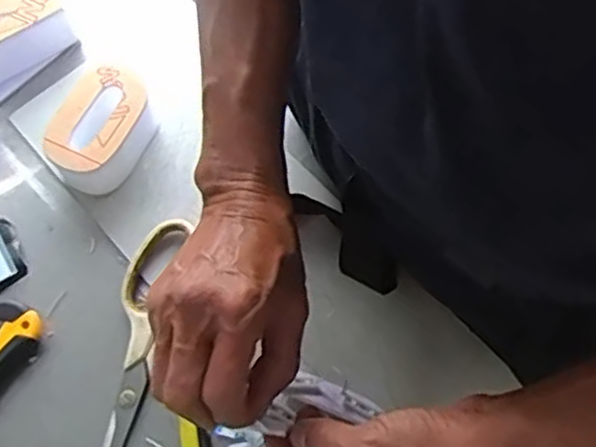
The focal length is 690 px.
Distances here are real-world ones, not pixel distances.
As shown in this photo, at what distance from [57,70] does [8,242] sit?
14.7 centimetres

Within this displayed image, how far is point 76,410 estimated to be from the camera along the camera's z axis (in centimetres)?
46.5

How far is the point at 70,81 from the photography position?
0.547m

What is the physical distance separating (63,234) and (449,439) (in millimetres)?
308

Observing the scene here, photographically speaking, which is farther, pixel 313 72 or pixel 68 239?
pixel 68 239

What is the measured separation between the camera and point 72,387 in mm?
471

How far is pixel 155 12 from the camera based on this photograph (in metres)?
0.648

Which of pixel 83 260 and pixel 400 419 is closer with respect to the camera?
pixel 400 419

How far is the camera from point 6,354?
45.5 cm

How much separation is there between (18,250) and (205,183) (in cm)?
17.4

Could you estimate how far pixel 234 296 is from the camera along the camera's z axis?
0.345 metres

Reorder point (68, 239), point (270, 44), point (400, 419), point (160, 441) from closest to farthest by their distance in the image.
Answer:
point (400, 419) < point (270, 44) < point (160, 441) < point (68, 239)

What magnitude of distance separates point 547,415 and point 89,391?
294mm

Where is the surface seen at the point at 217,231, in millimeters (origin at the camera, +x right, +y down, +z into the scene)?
(-44, 4, 380)

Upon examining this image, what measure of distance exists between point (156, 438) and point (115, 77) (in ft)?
0.816

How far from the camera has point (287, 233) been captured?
38.2 cm

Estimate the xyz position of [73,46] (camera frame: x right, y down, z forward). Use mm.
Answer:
(-181, -144, 554)

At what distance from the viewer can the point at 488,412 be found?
0.336m

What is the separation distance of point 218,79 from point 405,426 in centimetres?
21.1

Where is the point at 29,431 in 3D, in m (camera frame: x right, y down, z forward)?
(-0.172, 0.133, 0.459)

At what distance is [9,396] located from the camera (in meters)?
0.466

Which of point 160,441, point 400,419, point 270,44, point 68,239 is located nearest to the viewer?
point 400,419
